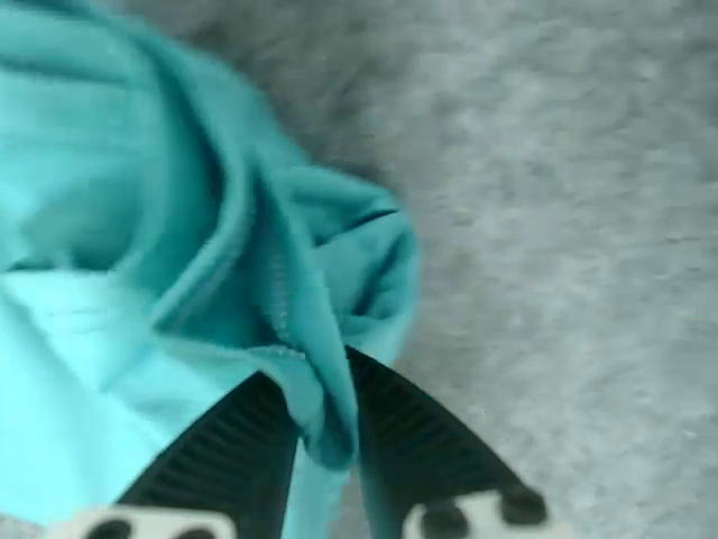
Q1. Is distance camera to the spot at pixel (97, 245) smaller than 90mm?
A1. No.

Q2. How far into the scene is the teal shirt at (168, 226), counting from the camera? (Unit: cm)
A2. 13.2cm from the camera.

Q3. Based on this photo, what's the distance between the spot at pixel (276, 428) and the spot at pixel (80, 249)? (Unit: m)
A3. Around 0.077m, point to point.

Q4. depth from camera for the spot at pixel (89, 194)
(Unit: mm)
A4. That's 134mm.

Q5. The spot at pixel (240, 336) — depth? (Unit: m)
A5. The depth is 0.140m.

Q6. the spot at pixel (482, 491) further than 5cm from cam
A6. Yes.

